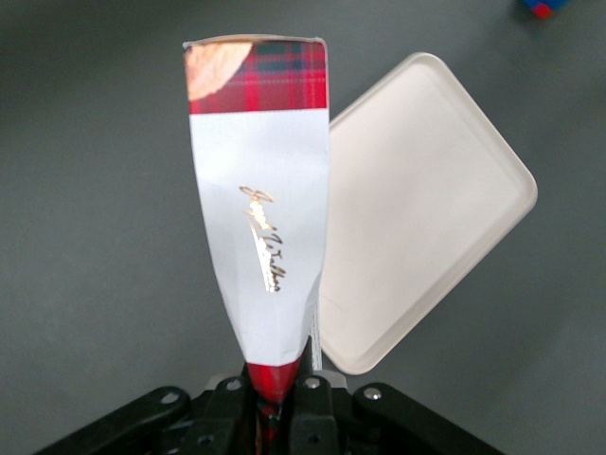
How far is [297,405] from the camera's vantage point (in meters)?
0.105

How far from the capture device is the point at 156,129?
1.341ft

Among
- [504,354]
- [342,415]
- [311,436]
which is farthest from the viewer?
[504,354]

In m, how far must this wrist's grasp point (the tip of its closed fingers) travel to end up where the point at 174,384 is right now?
0.270

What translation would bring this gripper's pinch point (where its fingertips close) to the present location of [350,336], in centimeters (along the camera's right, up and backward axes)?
(6.5, -6.8, -26.3)

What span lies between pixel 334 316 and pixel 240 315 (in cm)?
32.8

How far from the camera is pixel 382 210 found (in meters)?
0.448

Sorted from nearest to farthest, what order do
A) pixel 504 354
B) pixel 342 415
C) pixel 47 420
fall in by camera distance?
pixel 342 415
pixel 47 420
pixel 504 354

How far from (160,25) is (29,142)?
19.4 centimetres

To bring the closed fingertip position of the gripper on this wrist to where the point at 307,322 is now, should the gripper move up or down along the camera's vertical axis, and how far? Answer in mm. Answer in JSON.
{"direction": "up", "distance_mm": 24}

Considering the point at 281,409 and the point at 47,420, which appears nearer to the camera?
the point at 281,409

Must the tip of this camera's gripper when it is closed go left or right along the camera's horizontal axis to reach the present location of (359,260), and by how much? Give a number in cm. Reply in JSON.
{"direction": "right", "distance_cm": 7.6}

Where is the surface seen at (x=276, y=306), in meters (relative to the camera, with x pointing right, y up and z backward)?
(-0.008, -0.022, -0.109)

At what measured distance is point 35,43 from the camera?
1.300 ft

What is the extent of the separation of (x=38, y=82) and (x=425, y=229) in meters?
0.468

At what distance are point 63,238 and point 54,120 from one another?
5.02 inches

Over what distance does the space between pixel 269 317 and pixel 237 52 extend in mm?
73

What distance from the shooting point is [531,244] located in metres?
0.483

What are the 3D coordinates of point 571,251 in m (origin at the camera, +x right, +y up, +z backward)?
(0.359, -0.026, -0.493)

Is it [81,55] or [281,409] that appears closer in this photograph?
[281,409]

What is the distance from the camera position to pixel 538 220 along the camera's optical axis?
48.8 cm

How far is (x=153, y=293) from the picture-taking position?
0.389 meters

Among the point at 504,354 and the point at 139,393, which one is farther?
the point at 504,354

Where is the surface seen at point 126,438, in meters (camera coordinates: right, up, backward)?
(-0.046, -0.053, -0.093)

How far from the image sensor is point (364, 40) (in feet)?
1.533

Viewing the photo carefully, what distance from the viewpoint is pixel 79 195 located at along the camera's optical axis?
0.387 m

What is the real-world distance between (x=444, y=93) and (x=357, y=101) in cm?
12.2
